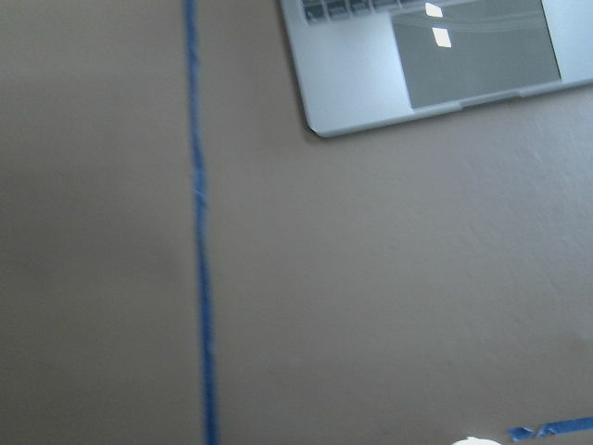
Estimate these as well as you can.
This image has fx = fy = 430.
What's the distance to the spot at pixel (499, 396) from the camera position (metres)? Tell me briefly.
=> Estimated at 0.353m.
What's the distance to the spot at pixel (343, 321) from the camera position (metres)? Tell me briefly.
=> Estimated at 0.345m.
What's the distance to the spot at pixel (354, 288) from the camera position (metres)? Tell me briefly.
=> Estimated at 0.347m.
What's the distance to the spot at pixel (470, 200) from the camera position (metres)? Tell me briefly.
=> Estimated at 0.360m.
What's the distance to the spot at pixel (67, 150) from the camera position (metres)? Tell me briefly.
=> Estimated at 0.334m.
